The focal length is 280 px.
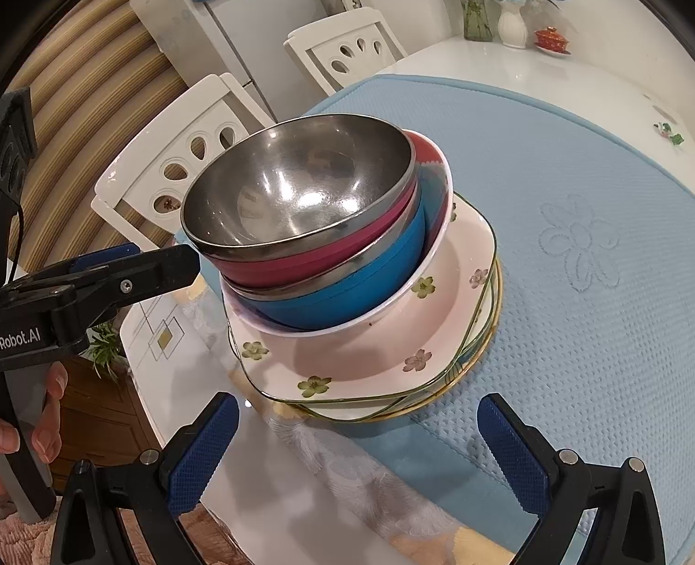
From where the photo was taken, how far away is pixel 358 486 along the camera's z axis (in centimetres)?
16.0

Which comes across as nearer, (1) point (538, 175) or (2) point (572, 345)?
(2) point (572, 345)

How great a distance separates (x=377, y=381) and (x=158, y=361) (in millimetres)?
291

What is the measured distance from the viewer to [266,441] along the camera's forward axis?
0.196 metres

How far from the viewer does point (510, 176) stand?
0.244m

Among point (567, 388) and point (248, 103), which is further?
point (248, 103)

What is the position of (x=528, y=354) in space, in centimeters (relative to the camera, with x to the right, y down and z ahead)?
(12.5, 4.6, 16.3)

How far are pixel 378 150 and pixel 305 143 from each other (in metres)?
0.049

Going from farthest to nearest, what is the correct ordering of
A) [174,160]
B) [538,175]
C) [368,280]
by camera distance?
[174,160]
[538,175]
[368,280]

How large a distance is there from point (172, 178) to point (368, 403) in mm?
531

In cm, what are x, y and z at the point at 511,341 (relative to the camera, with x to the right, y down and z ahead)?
(11.4, 3.8, 17.2)

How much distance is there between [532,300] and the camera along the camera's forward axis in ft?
0.592

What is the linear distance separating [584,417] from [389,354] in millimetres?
146

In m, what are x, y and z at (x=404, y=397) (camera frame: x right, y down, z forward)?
(0.030, 0.060, 0.139)

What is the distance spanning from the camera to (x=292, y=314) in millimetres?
124

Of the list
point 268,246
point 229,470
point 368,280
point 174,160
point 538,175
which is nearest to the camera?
point 268,246

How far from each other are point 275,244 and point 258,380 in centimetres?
10.1

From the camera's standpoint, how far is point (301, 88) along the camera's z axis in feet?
3.110

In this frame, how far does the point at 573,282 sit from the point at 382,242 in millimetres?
175

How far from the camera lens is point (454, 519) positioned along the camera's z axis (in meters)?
0.127

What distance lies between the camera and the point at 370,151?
0.493ft

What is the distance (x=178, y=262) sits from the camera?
0.352 feet

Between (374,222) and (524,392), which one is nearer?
(374,222)
